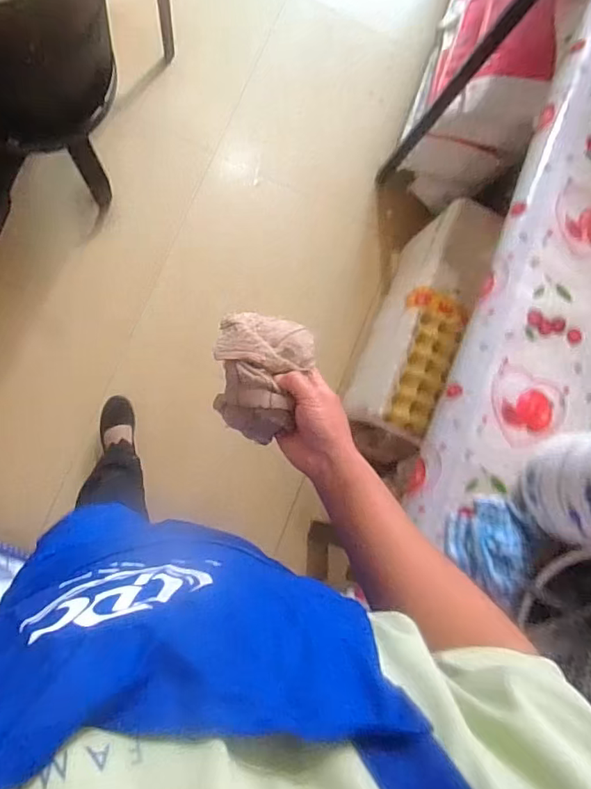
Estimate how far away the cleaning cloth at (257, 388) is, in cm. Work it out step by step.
Opposite edges: (262, 314), (262, 445)
Physical span ~ 13.8 cm
Span in pixels = 445 - 314 = 131 px
Focal length ~ 520 px
Depth = focal length * physical span / span in pixels = 520 * 13.8 / 131 = 54.8 cm
